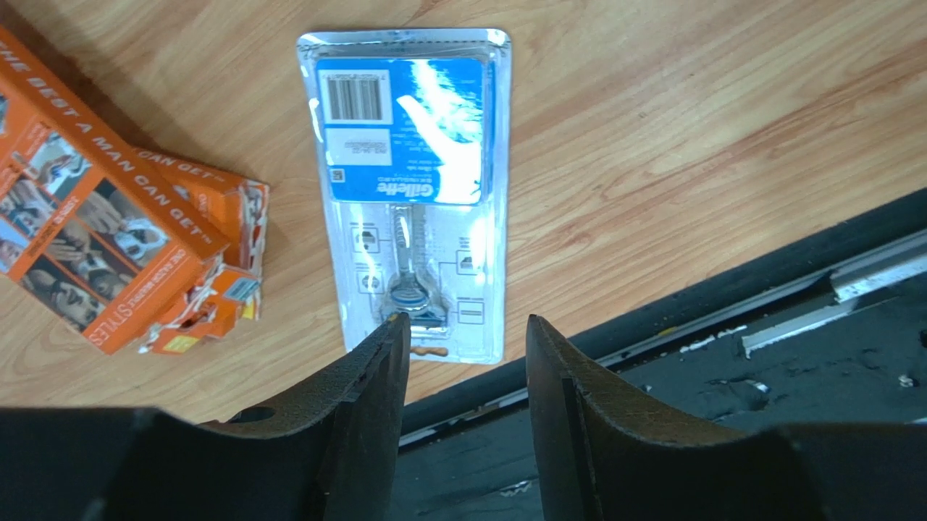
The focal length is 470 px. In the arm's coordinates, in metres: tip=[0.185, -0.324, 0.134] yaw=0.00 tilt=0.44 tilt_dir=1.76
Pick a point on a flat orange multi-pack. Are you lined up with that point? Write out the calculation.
Flat orange multi-pack: at (93, 250)
Where the gripper would land: (490, 205)
Gap right in the image ≈ -0.198 m
Gap up in the image ≈ -0.015 m
Image right, in the arm's axes = (cos(yaw), sin(yaw)) = (cos(0.00), sin(0.00)) = (1.000, 0.000)
Image up, in the arm's axes = (-sin(yaw), cos(yaw)) = (0.000, 1.000)
Move = gap right × image right + gap up × image up = -0.198 × (1.000, 0.000) + (-0.015) × (0.000, 1.000) = (-0.198, -0.015) m
New position = tip + move = (0.185, -0.324) + (-0.198, -0.015) = (-0.013, -0.339) m
Length of the move = √((-0.198)² + (-0.015)²) = 0.199 m
Lined up (within 0.02 m)? 0.199 ≥ 0.02, so no
